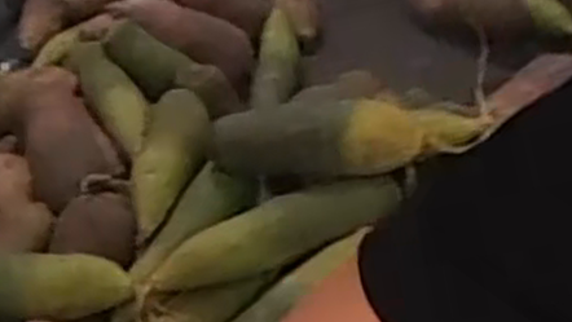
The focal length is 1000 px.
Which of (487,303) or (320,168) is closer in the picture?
(487,303)

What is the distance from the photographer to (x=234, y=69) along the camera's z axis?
132.6cm

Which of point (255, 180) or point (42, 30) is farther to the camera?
point (42, 30)

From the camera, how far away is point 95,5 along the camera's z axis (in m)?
1.334

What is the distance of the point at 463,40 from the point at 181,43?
43.0cm

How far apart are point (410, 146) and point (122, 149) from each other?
340mm

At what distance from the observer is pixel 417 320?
33.8cm

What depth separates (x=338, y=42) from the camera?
1390 millimetres

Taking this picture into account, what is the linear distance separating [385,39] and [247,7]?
220mm

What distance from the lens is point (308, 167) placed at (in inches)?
34.45

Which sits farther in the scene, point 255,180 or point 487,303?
point 255,180

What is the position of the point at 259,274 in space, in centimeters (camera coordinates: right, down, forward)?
(-2.2, 9.3, 81.9)

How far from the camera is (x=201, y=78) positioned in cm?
112.1

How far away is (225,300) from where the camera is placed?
819mm

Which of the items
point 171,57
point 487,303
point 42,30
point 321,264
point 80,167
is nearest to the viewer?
point 487,303

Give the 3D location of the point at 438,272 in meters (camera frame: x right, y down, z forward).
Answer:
(0.049, 0.036, 0.329)

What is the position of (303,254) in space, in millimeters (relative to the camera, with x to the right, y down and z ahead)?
(14, 76, 814)

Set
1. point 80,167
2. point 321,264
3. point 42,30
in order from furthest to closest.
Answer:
point 42,30 > point 80,167 > point 321,264

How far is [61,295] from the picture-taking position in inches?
32.20

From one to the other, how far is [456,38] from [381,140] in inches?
26.05

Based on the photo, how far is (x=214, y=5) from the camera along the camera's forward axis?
1289 mm

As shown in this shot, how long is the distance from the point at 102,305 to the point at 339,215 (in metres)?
0.212

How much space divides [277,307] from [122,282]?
0.438 feet
